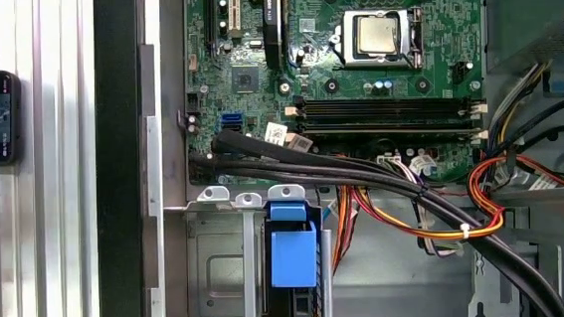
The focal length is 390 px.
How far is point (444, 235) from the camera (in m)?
0.240
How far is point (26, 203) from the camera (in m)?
0.342
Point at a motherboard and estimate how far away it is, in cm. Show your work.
Position in the image: (348, 64)
Opposite edges: (186, 77), (481, 77)
Size in pixels = 481 - 186 = 295 px
Actual size ~ 24.4 cm
Distance = focal length * actual size / size in pixels = 390 * 24.4 / 295 = 32.3 cm
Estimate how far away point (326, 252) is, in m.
0.194
